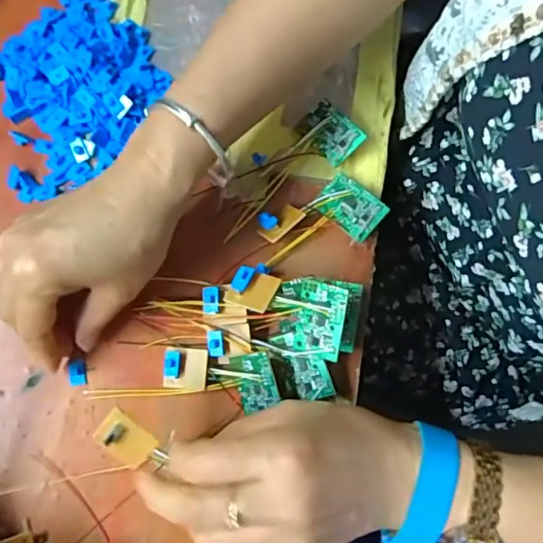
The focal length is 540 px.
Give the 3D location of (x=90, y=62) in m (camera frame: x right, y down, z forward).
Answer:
(-0.125, -0.145, 0.374)

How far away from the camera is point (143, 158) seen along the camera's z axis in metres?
0.282

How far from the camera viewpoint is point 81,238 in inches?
10.66

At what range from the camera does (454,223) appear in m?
0.389

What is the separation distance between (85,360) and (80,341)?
0.023m

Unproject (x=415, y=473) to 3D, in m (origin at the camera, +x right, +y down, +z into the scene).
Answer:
(0.073, 0.102, 0.273)

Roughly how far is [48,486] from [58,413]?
42 mm

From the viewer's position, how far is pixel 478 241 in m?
0.366

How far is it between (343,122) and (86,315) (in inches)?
8.23

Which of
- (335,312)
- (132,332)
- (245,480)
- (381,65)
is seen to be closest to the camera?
(245,480)

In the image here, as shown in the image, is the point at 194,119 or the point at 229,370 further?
the point at 229,370

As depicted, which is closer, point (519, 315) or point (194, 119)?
point (194, 119)

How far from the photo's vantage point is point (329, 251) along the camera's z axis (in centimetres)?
36.1

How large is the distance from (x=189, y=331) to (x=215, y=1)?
0.823 ft

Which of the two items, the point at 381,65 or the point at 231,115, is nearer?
the point at 231,115

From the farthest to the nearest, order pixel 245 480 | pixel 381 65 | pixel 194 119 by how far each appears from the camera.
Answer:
pixel 381 65
pixel 194 119
pixel 245 480

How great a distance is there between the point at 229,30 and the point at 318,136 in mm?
100

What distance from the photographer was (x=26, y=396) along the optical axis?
0.340 metres

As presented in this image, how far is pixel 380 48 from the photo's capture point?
387 mm

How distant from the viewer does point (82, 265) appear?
0.892 ft

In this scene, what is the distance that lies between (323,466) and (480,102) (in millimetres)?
185

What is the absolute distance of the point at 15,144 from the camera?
377 millimetres

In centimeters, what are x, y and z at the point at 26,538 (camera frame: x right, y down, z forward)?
(-14.2, 15.4, 31.1)
